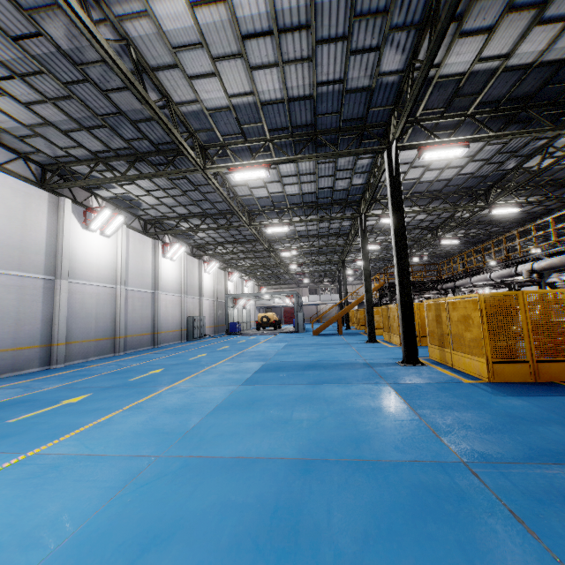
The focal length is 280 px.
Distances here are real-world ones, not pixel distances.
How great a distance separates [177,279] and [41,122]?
15.4m

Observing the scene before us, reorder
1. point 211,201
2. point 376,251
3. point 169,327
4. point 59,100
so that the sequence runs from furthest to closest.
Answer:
point 376,251 → point 169,327 → point 211,201 → point 59,100

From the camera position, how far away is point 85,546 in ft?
7.96

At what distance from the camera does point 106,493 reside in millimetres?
3154

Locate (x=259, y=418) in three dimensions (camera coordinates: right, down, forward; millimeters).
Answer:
(-423, 2548, 5312)

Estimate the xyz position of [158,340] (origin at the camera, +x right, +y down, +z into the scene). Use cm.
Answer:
(-908, 423, 2069)

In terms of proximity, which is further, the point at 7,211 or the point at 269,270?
the point at 269,270

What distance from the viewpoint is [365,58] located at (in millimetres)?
8195

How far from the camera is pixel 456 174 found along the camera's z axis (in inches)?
605

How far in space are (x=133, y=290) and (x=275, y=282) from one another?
44219 mm

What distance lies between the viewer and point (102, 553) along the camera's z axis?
2344 mm

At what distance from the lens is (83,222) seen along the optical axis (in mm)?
14875

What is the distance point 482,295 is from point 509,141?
31.8 feet

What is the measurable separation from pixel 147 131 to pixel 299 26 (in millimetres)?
6839

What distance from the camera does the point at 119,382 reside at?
29.5 ft

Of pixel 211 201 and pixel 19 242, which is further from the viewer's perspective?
pixel 211 201

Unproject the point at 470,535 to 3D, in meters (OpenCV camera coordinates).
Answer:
(1.57, 2.11, 2.36)

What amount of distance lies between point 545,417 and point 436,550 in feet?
13.4

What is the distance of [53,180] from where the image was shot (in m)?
13.4

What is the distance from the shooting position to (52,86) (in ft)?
28.4

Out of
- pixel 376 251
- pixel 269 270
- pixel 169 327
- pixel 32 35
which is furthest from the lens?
pixel 269 270

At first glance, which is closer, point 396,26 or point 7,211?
point 396,26

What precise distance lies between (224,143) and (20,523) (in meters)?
12.1
